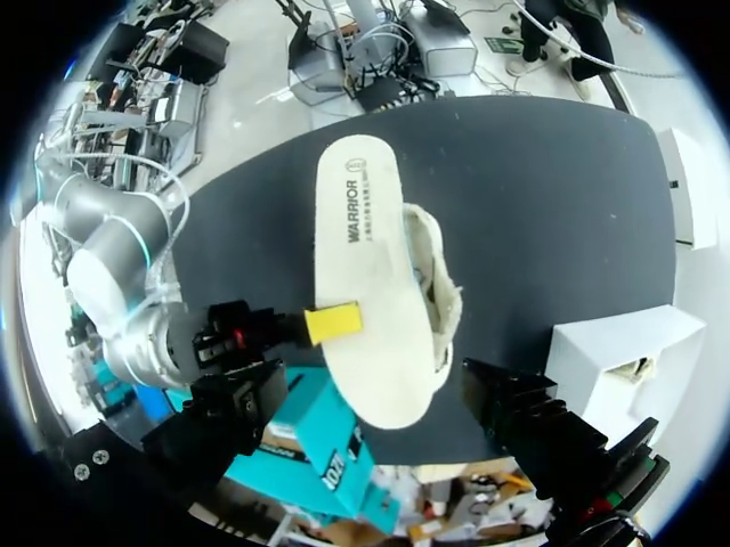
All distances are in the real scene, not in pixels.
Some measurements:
Checking: how far is the spot at (x=455, y=282) from the spot at (x=419, y=86)? 97.7cm
Estimate depth: the spot at (x=419, y=86). 78.6cm
So how far away from us is the spot at (x=455, y=282) in this picture? 32.3cm
If you stretched a string from the spot at (x=285, y=188) straight to the spot at (x=408, y=185), how long would it be? 19.6cm
Which is at a greater distance from the camera, the spot at (x=325, y=243) or the spot at (x=438, y=149)? the spot at (x=438, y=149)
